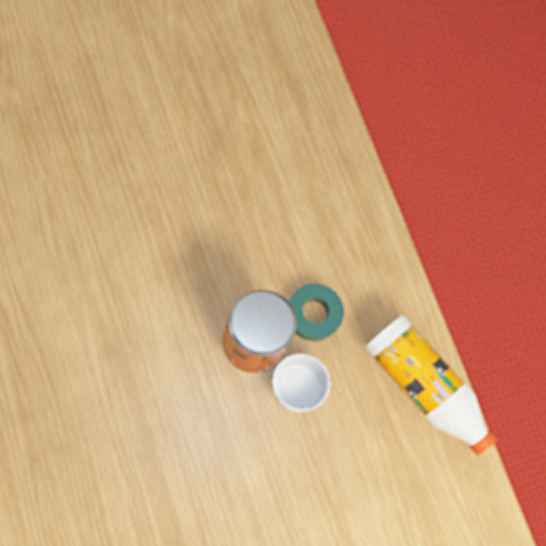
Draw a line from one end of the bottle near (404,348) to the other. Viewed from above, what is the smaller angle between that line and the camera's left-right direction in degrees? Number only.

49

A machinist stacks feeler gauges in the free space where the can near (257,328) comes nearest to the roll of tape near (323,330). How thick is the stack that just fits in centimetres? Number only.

1.2

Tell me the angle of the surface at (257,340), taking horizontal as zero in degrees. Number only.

1

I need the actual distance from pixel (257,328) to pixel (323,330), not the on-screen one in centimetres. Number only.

12.8

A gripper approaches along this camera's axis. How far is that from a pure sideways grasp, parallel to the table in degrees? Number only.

71

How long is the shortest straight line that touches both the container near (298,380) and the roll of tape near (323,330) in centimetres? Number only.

2.9

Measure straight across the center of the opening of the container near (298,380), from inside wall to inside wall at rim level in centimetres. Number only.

6.2

